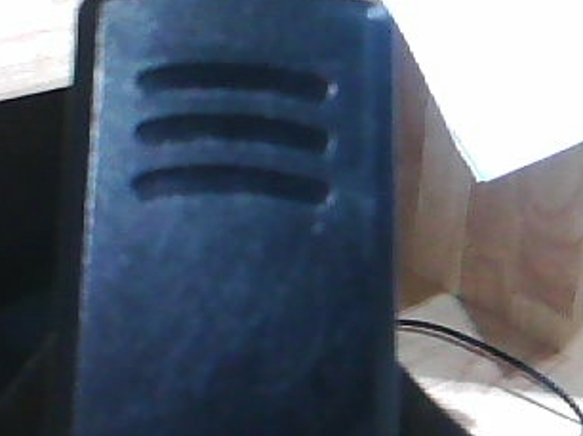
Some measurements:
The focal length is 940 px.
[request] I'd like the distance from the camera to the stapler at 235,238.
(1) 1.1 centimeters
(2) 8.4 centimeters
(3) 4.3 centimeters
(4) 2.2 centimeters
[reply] (2) 8.4 centimeters
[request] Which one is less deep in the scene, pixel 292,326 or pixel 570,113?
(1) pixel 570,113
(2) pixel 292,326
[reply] (2) pixel 292,326
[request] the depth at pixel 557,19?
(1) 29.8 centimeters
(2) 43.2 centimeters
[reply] (2) 43.2 centimeters
